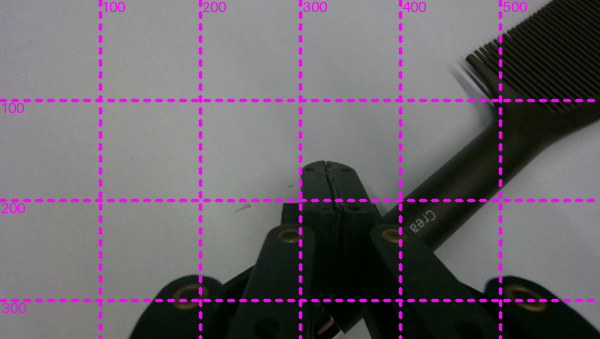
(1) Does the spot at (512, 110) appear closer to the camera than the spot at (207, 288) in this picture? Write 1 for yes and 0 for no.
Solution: 0
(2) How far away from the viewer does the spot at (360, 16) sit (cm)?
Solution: around 13.4 centimeters
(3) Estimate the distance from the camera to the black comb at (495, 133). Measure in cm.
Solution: around 11.5 centimeters
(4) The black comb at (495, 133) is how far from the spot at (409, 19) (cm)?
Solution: around 6.2 centimeters
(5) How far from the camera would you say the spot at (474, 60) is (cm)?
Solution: around 12.7 centimeters
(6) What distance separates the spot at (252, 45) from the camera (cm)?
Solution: around 13.0 centimeters
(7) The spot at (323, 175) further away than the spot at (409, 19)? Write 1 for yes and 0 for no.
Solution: 0
